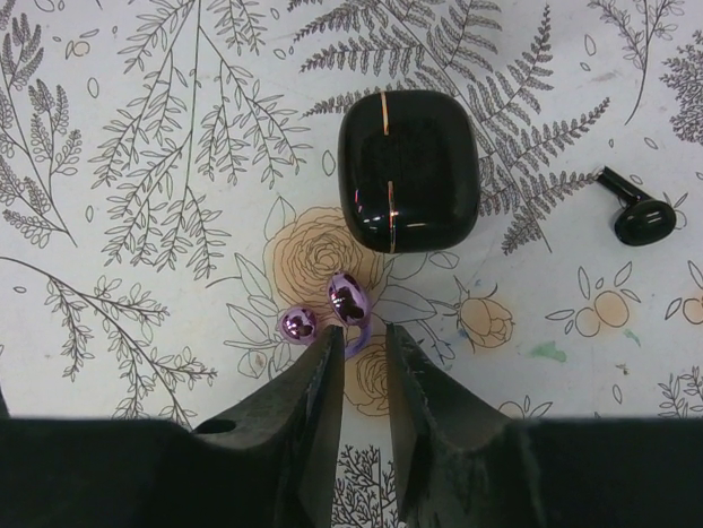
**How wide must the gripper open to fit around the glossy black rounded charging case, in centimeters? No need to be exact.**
Around 4 cm.

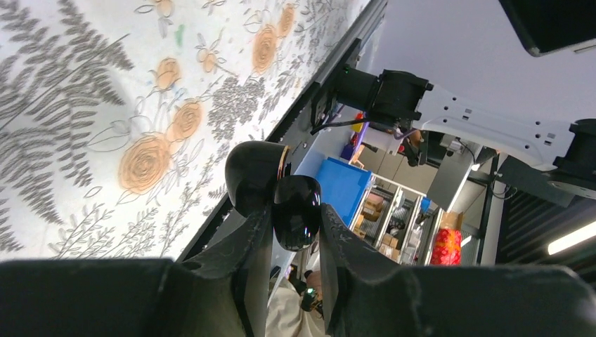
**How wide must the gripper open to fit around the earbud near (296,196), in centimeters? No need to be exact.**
Around 2 cm.

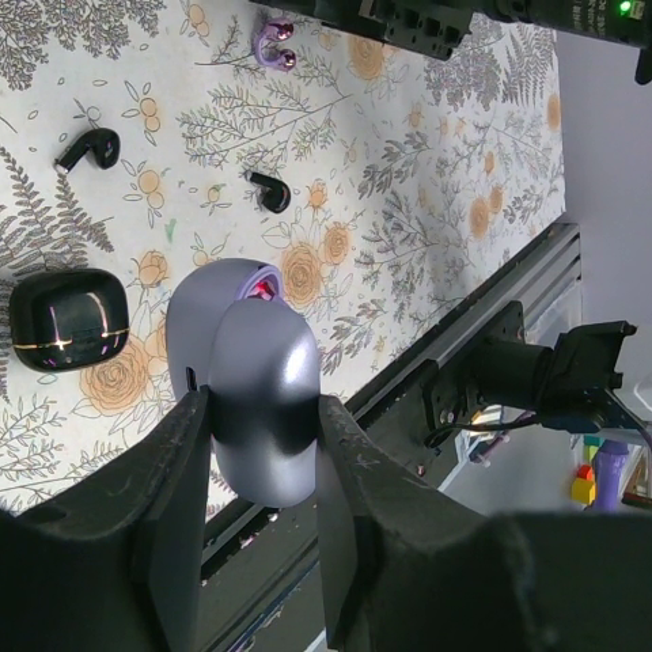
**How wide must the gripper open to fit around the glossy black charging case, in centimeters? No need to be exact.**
Around 5 cm.

